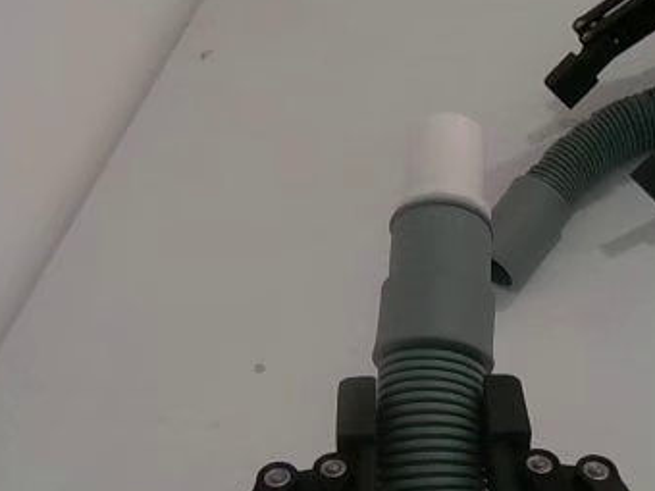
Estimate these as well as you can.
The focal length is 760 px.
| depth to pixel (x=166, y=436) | 0.31 m |
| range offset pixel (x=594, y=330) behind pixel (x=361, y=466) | 0.14 m |
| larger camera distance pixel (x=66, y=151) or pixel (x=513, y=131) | pixel (x=66, y=151) |
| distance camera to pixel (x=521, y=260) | 0.31 m |
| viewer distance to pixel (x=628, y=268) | 0.31 m |
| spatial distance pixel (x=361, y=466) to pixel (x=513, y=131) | 0.28 m |
